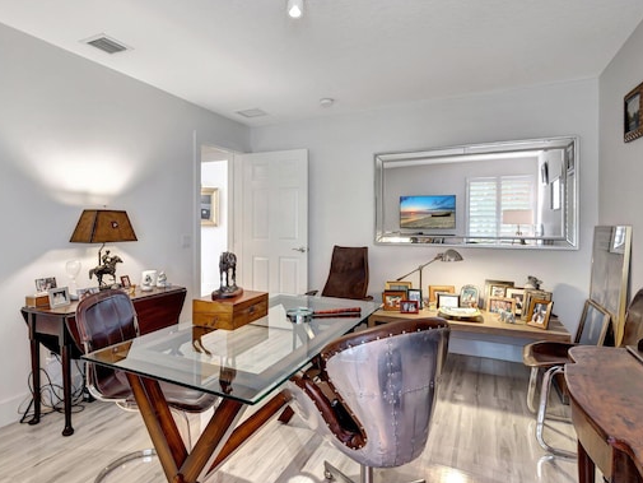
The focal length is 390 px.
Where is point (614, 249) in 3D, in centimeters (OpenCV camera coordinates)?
(207, 5, 299)

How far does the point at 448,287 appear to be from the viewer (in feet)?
12.4

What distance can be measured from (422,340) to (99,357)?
129cm

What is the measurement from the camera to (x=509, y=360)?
3860 mm

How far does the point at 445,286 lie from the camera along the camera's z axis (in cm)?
393

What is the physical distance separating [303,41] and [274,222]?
2.30 metres

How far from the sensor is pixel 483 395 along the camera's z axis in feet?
10.1

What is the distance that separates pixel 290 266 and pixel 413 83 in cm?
227

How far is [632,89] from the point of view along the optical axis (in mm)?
2680

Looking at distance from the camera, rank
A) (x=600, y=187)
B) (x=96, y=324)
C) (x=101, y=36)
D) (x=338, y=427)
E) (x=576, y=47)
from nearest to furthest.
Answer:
(x=338, y=427) → (x=96, y=324) → (x=101, y=36) → (x=576, y=47) → (x=600, y=187)

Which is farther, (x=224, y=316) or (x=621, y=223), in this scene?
(x=621, y=223)

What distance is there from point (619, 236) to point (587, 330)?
2.62 feet

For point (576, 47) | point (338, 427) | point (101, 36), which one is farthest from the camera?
point (576, 47)

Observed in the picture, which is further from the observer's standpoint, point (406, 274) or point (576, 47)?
point (406, 274)

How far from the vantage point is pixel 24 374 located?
8.19 feet

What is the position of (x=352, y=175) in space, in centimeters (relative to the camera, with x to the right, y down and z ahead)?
(32, -73, 435)

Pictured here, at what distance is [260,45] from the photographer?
2645 millimetres

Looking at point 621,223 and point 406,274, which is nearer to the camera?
point 621,223

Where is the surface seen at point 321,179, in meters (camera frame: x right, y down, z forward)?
(-0.01, -0.72, 4.49)

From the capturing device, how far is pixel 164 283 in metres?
3.16

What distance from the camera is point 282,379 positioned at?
1459 millimetres

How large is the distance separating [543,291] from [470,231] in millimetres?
794

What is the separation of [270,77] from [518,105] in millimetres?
2286
